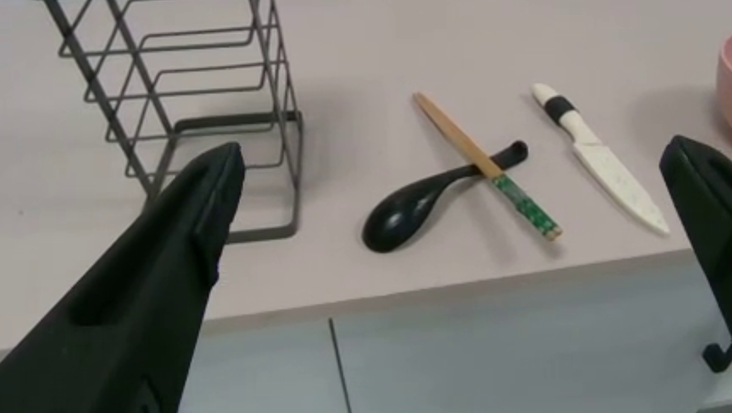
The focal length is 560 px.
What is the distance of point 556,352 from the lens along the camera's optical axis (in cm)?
47.0

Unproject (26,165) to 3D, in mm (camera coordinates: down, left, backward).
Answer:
(-36, 293, -511)

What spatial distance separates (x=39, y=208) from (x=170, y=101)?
6.20 inches

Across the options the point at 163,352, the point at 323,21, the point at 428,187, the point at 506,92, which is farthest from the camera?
the point at 323,21

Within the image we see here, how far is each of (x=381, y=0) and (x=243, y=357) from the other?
1.604 ft

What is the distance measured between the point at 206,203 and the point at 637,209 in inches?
14.39

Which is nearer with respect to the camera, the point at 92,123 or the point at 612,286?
the point at 612,286

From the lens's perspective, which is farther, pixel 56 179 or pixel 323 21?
pixel 323 21

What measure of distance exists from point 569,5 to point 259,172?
455 mm

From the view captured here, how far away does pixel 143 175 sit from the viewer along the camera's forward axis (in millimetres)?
434

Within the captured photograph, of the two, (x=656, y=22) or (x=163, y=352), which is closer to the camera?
(x=163, y=352)

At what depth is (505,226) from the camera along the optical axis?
15.87 inches

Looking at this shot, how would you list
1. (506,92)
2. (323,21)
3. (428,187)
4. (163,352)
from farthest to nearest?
1. (323,21)
2. (506,92)
3. (428,187)
4. (163,352)

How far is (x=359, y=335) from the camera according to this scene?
16.28 inches

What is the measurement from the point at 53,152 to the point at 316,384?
0.313 metres

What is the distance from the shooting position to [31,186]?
0.490 m

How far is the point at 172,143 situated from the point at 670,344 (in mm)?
484

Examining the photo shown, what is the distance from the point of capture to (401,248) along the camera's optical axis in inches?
15.66

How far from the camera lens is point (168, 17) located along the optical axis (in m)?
0.720

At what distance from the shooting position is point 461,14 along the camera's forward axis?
0.671m

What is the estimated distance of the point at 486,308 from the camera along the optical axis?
41.0 centimetres

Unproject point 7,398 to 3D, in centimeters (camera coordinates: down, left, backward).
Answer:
(2.4, 4.5, -7.4)

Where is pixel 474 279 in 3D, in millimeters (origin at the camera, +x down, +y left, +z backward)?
(49, -74, -370)
